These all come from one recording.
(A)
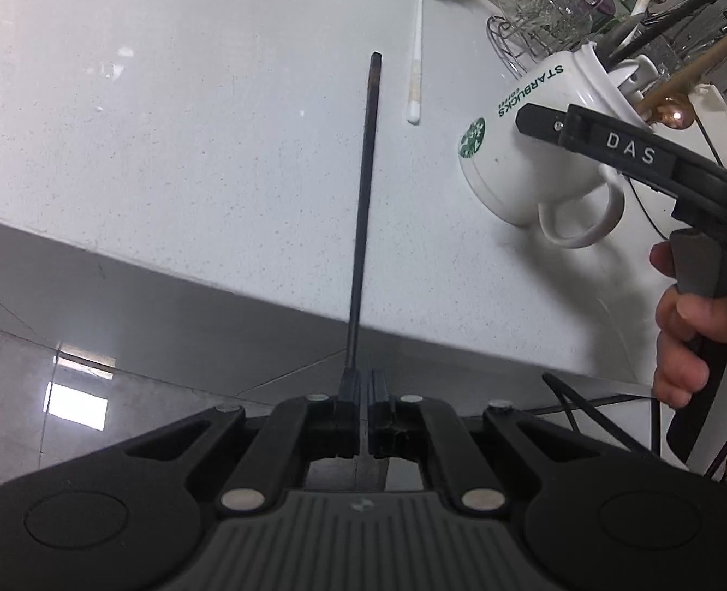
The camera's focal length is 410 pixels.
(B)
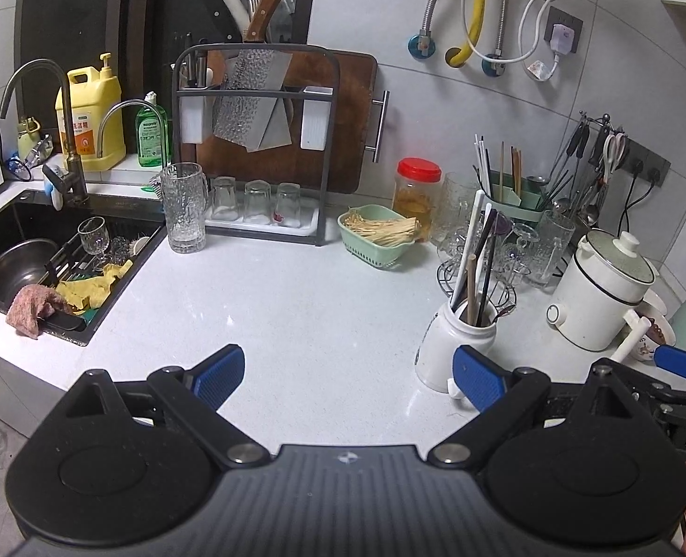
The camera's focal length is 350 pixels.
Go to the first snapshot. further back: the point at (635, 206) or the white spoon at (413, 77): the point at (635, 206)
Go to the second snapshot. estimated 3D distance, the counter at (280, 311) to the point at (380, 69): 20.3 in
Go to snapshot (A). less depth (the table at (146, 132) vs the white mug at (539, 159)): the table
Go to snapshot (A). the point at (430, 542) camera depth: 2.0 in
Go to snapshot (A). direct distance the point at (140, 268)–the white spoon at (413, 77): 9.5 in
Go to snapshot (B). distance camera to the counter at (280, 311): 21.6 in
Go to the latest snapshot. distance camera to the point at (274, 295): 22.6 in
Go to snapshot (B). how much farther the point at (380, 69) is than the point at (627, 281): 7.3 in
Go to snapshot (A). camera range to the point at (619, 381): 11.9 in
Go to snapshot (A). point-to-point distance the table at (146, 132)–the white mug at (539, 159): 8.9 in
